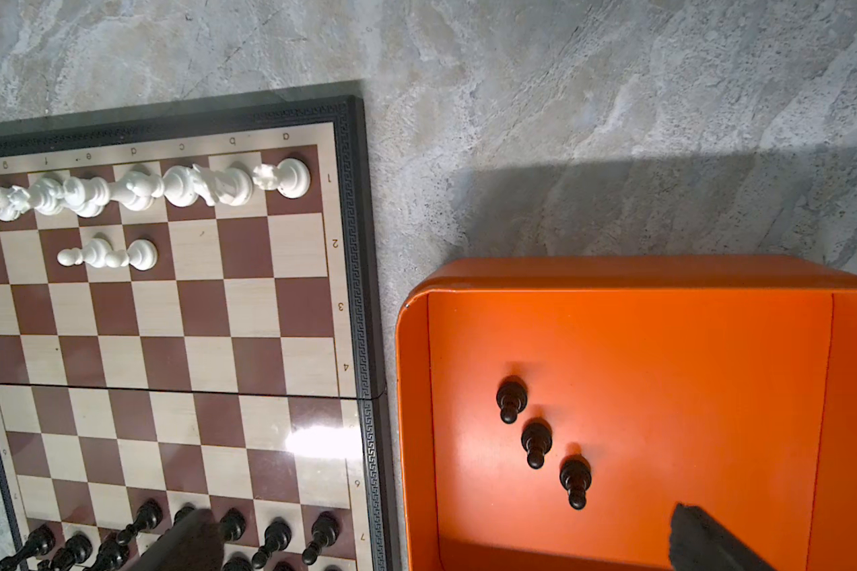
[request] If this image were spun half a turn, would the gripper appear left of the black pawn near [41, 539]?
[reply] Yes
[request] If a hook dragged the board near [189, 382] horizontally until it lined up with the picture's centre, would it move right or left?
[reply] Right
